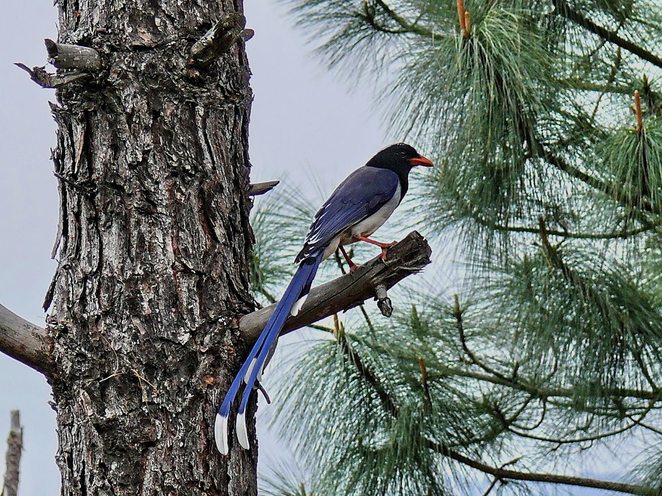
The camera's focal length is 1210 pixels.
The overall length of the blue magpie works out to 2.1 feet.
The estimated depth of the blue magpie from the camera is 6.9 feet.
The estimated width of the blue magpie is 0.3 feet.
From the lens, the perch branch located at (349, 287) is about 6.5 feet away.
